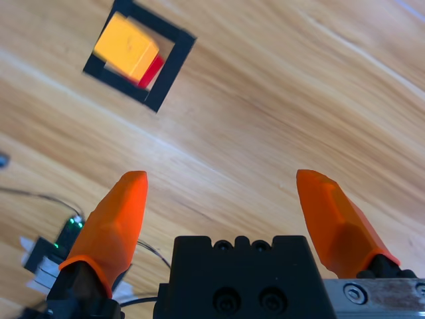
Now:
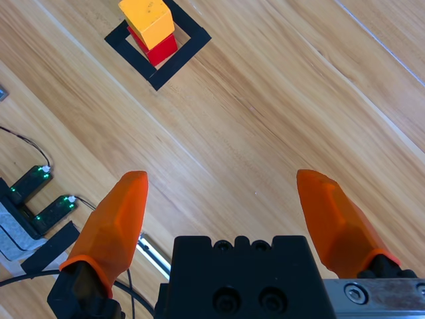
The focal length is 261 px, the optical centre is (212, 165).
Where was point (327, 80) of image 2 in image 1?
[331, 51]
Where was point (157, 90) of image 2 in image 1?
[156, 111]
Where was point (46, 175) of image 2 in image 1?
[80, 225]
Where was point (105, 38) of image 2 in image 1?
[83, 70]
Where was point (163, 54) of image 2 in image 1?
[151, 73]
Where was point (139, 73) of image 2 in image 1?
[133, 99]
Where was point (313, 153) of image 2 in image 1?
[329, 132]
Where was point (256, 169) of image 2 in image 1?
[276, 163]
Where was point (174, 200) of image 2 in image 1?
[206, 212]
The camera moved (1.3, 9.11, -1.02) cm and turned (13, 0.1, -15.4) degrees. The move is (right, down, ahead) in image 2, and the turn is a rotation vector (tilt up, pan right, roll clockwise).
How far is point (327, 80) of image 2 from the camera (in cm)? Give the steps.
In image 1: (331, 51)
Lens distortion: small
Corrected for the turn = (331, 51) rotated by (-13, -0.1, 15.4) degrees = (341, 148)
Parallax in y = 148 - 80 = 68 px
Pixels from centre = 148 - 165 = -17 px
Depth = (focal length * move down - pixels from centre * move ahead) / parallax = (261 * 9.11 - (-17) * (-1.02)) / 68 = (2377.71 - 17.34) / 68 = 2360.37 / 68 = 34.7 cm
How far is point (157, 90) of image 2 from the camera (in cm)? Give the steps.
In image 1: (156, 111)
Lens distortion: small
Corrected for the turn = (156, 111) rotated by (-13, -0.1, 15.4) degrees = (165, 158)
Parallax in y = 158 - 90 = 68 px
Pixels from centre = 158 - 165 = -7 px
Depth = (focal length * move down - pixels from centre * move ahead) / parallax = (261 * 9.11 - (-7) * (-1.02)) / 68 = (2377.71 - 7.14) / 68 = 2370.57 / 68 = 34.9 cm
